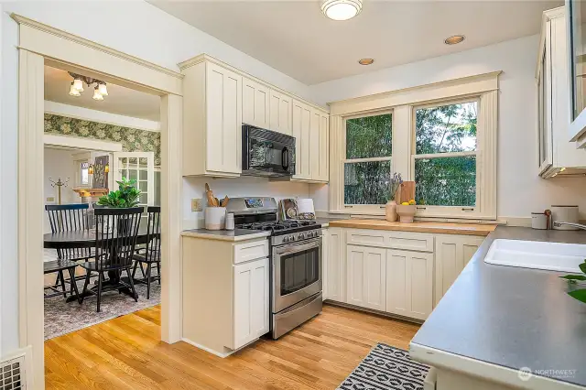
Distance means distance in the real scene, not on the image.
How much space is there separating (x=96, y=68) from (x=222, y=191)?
142 cm

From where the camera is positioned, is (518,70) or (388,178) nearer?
(518,70)

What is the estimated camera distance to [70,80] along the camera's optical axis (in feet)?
13.6

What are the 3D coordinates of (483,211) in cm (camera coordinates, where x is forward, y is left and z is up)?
(321, -192, -16)

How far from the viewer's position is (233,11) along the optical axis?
2.59 metres

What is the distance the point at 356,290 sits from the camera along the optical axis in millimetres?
3330

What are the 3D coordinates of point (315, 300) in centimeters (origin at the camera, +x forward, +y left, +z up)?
(315, -22, -104)

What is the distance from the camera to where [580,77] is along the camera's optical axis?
0.84 meters

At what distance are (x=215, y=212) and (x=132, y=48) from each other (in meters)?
1.41

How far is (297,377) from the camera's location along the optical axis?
211 centimetres

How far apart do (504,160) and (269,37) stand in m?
2.57

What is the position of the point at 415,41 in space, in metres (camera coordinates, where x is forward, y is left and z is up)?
(3.11, -1.19, 1.49)

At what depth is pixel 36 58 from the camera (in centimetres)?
187

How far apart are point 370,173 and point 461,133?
1083 millimetres

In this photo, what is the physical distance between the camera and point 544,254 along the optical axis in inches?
65.6

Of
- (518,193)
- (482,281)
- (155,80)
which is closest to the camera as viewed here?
(482,281)

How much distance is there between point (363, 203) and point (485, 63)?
6.37 ft

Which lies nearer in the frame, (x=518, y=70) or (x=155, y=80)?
(x=155, y=80)

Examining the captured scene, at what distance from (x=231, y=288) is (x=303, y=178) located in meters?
1.74

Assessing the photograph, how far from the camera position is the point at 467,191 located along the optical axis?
3.37m

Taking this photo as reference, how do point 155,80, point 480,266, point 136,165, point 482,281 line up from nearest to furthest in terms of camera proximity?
1. point 482,281
2. point 480,266
3. point 155,80
4. point 136,165

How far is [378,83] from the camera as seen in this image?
3.83 metres

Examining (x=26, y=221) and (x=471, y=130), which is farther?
(x=471, y=130)
